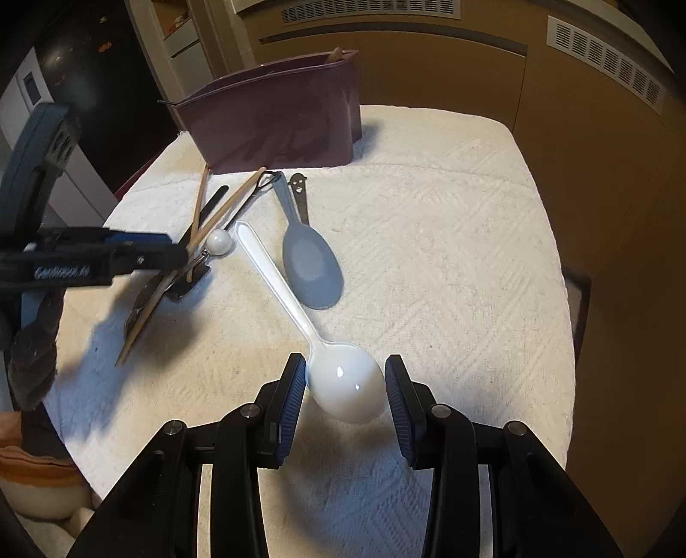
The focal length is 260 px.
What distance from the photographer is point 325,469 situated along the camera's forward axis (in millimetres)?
117

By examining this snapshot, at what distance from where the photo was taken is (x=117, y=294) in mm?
202

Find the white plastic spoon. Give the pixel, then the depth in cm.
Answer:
(343,386), 12.3 cm

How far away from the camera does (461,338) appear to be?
0.143 meters

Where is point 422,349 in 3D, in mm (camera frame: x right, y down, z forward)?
(44, 33, 144)

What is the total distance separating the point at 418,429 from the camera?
0.072 metres

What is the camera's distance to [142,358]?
6.37 inches

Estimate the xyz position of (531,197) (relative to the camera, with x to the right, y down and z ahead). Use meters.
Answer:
(0.174, -0.087, 0.190)

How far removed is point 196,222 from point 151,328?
108 mm

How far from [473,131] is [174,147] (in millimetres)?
496

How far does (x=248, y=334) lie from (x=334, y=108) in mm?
188

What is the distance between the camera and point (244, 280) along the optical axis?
18.4 cm

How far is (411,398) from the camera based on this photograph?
8.6 centimetres

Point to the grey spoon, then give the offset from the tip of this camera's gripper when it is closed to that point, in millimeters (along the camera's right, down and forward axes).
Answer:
(311, 266), offset (-22, -52, 33)

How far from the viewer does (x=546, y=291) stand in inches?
5.80

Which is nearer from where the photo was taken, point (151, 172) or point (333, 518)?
point (333, 518)

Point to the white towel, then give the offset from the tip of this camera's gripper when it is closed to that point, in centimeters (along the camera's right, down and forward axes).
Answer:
[428, 257], offset (5.7, -5.9, 4.4)

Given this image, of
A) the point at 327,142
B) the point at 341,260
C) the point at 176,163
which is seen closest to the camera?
the point at 341,260

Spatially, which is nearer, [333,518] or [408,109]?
[333,518]

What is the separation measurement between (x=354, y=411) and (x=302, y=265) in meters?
0.091
